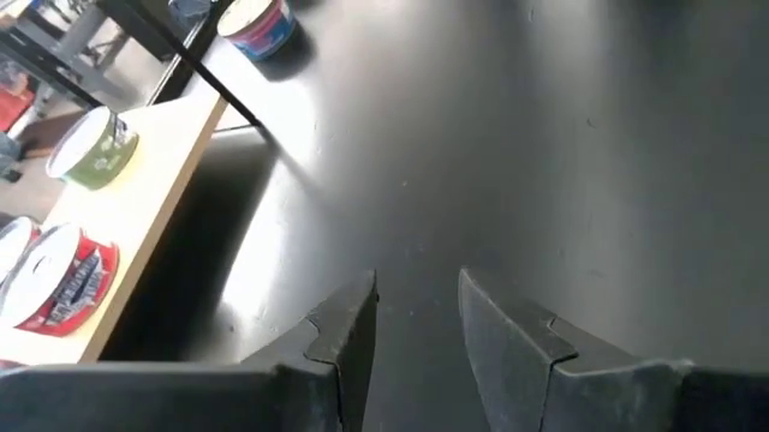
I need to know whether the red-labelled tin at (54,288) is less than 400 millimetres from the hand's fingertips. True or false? true
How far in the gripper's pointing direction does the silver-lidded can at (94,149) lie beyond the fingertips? 268 millimetres
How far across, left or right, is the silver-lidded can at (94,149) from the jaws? left by 289 millimetres
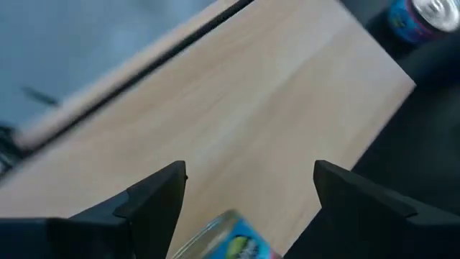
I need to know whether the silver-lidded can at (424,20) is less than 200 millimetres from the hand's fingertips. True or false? false
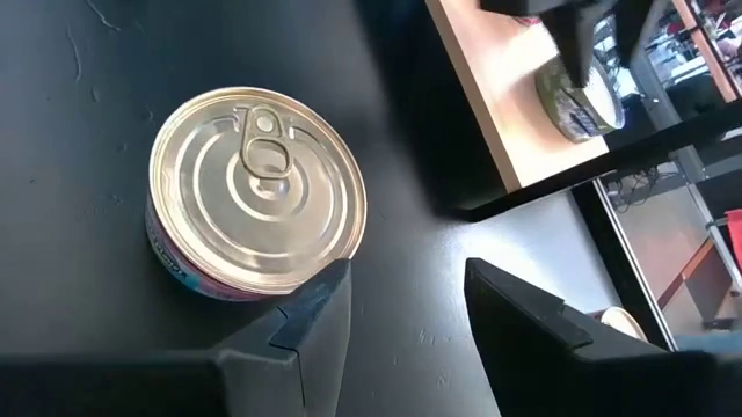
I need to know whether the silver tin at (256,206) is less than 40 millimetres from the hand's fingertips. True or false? false
